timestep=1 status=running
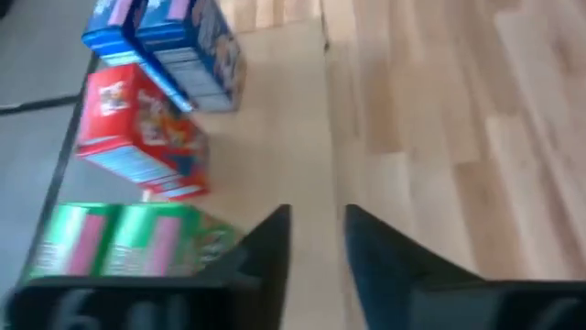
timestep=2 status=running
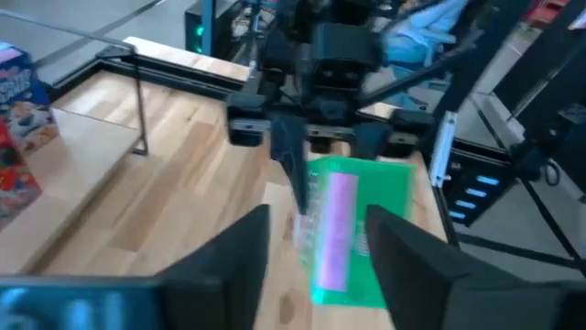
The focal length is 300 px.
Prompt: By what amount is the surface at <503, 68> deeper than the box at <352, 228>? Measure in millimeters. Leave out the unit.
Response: 3162

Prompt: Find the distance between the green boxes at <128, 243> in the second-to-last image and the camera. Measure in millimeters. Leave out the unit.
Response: 161

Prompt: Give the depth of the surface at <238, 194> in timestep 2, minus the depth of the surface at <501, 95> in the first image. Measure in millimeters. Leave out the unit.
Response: 150

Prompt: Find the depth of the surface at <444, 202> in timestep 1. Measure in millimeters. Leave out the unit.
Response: 293

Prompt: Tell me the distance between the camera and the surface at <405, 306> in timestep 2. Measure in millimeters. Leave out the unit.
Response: 78

